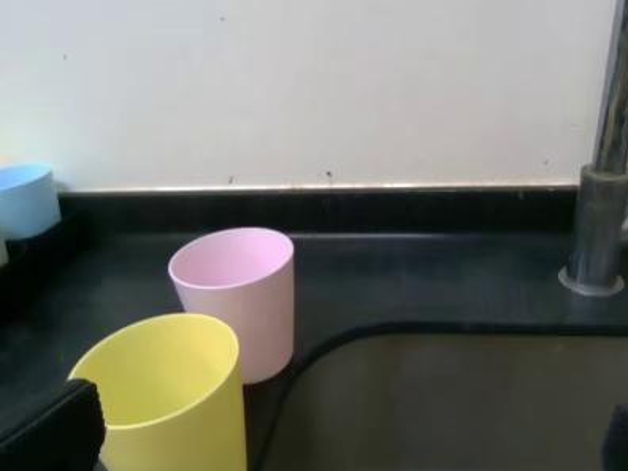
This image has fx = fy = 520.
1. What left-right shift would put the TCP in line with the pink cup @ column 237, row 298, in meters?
Left 0.075 m
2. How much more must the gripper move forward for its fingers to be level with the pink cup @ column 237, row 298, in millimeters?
147 mm
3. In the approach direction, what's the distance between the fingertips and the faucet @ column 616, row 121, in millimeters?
274 mm
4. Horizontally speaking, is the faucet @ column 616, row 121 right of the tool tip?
Yes
